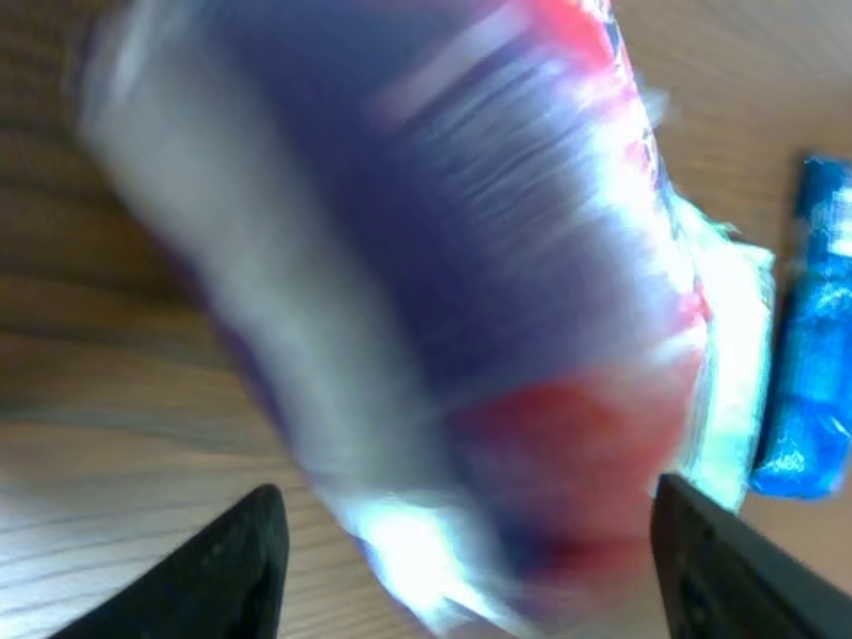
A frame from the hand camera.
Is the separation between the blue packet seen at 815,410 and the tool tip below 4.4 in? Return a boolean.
false
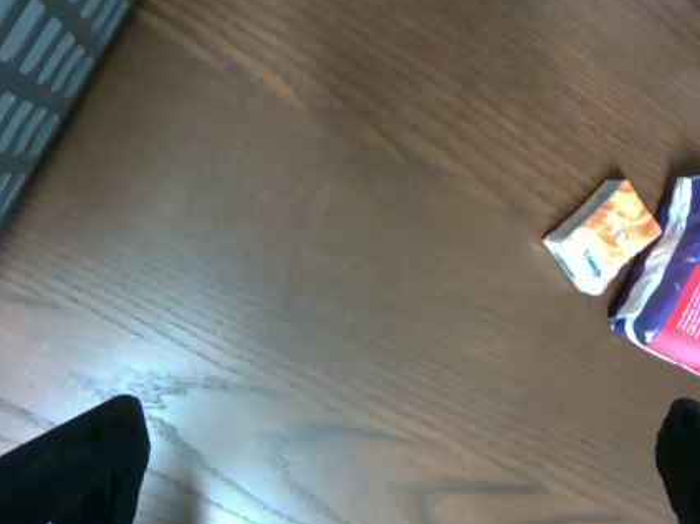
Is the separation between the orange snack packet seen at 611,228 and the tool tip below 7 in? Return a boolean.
false
